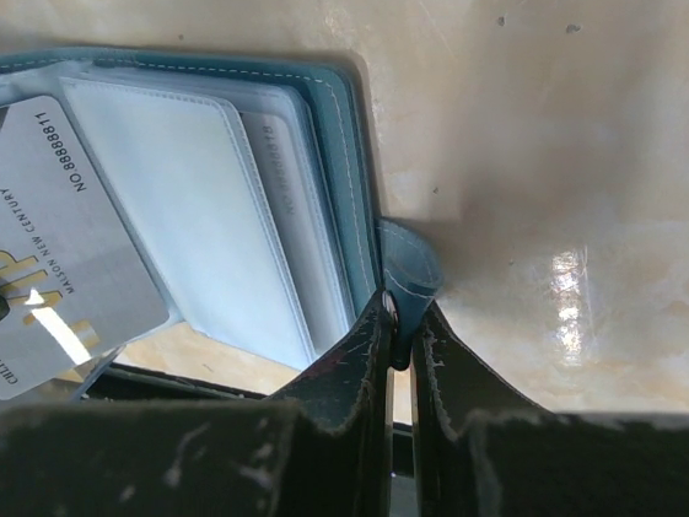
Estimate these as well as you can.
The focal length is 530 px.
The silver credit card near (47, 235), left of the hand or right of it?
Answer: Compared with the jaws, the silver credit card near (47, 235) is off to the left.
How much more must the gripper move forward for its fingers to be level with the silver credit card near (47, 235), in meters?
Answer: The silver credit card near (47, 235) lies ahead of the gripper tips, along the gripper axis, by 0.016 m.
